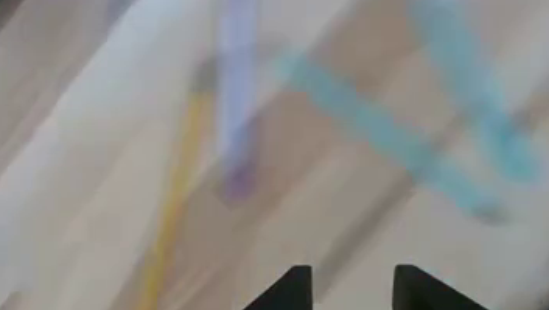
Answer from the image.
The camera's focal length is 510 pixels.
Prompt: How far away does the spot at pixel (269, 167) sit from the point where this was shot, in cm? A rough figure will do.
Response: 30 centimetres

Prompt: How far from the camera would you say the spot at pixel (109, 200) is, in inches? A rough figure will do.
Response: 12 inches

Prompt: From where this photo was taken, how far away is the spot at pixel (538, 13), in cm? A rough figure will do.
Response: 29 centimetres

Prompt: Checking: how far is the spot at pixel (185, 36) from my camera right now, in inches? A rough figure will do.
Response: 11 inches

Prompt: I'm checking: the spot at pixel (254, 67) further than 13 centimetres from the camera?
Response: Yes

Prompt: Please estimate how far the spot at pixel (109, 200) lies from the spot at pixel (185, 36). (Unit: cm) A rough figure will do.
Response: 10 centimetres

